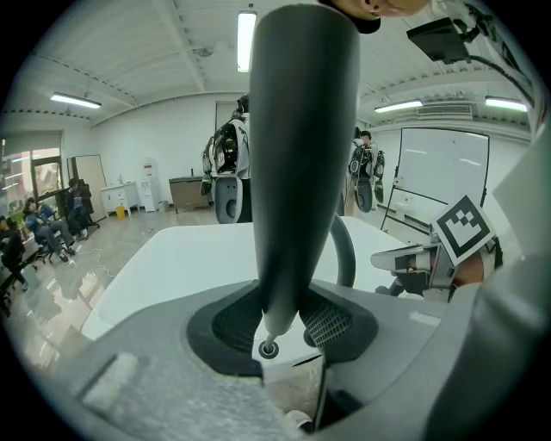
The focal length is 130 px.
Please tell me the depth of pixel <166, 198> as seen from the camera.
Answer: Approx. 2.55 meters.
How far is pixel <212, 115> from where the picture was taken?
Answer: Approx. 2.30 meters.
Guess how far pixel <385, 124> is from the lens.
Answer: Approx. 2.94 meters.
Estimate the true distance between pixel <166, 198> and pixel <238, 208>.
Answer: Approx. 2.88 meters.
